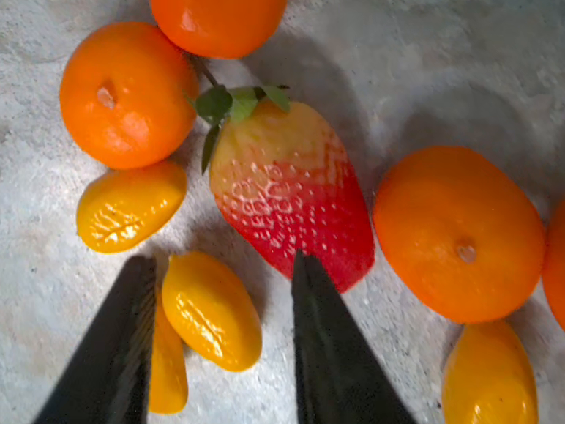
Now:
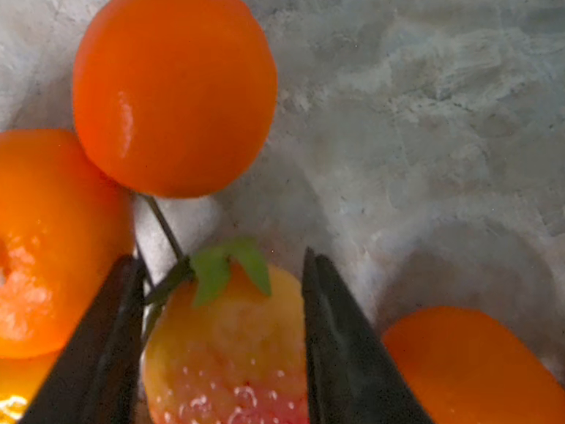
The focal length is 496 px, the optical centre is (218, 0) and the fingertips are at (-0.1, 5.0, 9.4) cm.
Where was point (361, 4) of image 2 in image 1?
out of view
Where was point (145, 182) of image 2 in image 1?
[198, 47]
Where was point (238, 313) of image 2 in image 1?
[265, 123]
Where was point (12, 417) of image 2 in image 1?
[119, 215]
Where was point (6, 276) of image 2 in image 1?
[115, 103]
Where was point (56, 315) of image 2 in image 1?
[149, 137]
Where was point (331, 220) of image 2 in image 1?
[346, 89]
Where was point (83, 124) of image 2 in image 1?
[157, 7]
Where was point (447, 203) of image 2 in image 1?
[438, 73]
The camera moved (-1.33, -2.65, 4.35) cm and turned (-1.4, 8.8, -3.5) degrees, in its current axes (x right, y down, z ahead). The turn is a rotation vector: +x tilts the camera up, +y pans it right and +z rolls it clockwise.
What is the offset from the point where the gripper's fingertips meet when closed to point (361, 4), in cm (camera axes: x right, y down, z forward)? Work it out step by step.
Match in image 1: out of view, so can't triangulate
Depth by eye ≈ 12.2 cm
Right of the camera = (x - centre x) * depth / focal length = (361 - 218) * 12.2 / 496 = 3.5 cm
Down from the camera = (y - centre y) * depth / focal length = (4 - 0) * 12.2 / 496 = 0.1 cm
Offset = (right, down, depth) - fingertips = (3.5, 0.1, 12.2) - (-0.1, 5.0, 9.4) = (3.6, -4.9, 2.8) cm
Would the fingertips close on that exact spot? no
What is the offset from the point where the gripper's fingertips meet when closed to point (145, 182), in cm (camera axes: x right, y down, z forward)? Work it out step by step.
Match in image 1: (198, 47)
Lens distortion: small
Corrected for the turn = (198, 47) rotated by (1.4, -8.8, 3.5) degrees = (118, 32)
Disparity in y = 32 - 182 = -150 px
Pixels from centre = 32 - 0 = 32 px
Depth = (focal length * move down - pixels from centre * move ahead) / disparity = (496 * (-2.65) - 32 * 4.35) / (-150) = (-1314.4 - 139.2) / (-150) = -1453.6 / (-150) = 9.7 cm
Right of the camera ≈ -1.4 cm
Down from the camera ≈ 3.3 cm
Offset = (right, down, depth) - fingertips = (-1.4, 3.3, 9.7) - (-0.1, 5.0, 9.4) = (-1.3, -1.7, 0.3) cm
Would the fingertips close on that exact spot? maybe
